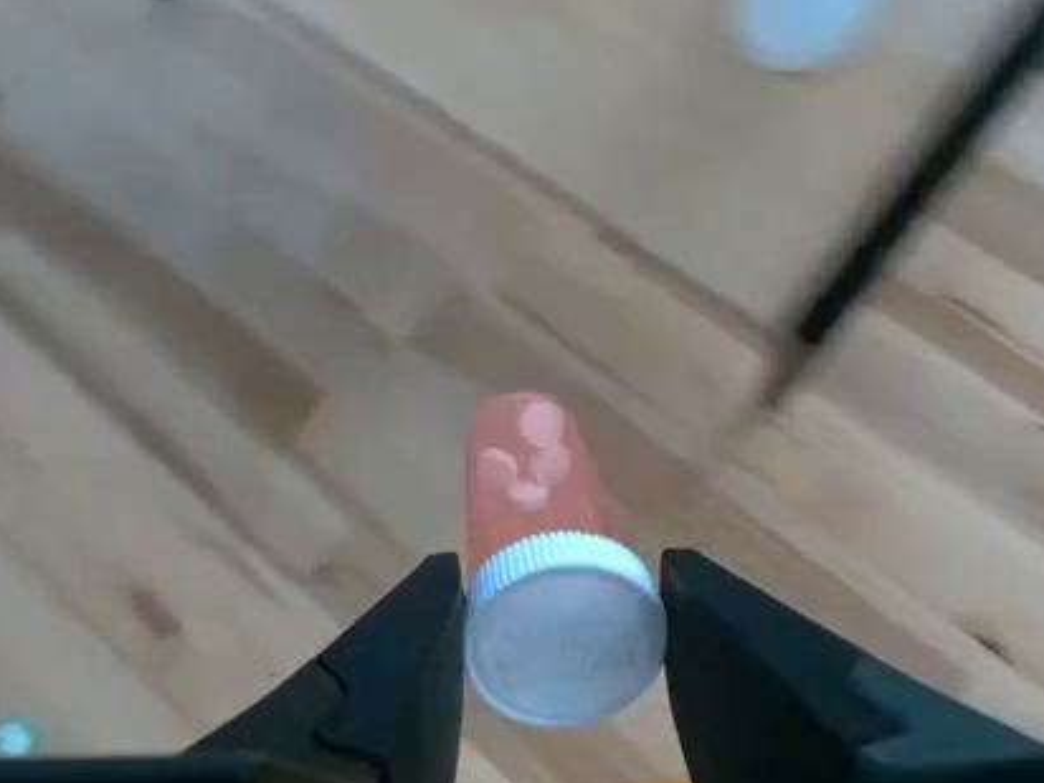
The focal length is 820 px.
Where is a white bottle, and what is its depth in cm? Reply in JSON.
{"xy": [794, 46], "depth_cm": 36.7}
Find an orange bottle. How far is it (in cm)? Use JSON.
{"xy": [568, 622], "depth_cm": 9.9}
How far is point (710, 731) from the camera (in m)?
0.084
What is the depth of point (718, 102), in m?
0.374
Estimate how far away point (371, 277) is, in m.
0.410
